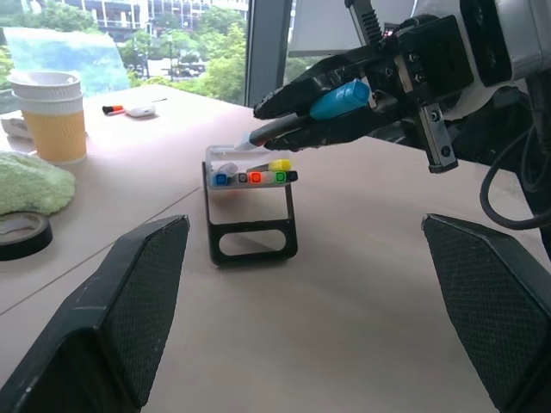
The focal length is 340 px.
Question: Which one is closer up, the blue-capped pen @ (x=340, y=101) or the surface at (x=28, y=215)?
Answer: blue-capped pen @ (x=340, y=101)

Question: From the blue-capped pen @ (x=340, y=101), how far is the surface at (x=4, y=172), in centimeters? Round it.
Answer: 30

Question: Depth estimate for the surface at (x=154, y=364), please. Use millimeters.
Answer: 72

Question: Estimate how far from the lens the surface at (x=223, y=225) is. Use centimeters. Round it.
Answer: 29

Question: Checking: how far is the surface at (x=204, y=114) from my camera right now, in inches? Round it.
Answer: 26

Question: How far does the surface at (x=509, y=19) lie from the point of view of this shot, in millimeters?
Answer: 163

